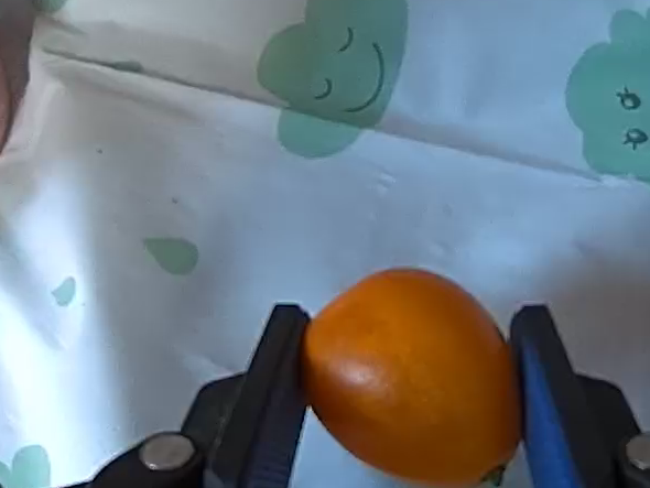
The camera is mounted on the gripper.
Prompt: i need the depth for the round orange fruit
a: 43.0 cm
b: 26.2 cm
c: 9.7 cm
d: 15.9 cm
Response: c

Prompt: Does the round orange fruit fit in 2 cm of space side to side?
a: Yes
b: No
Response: b

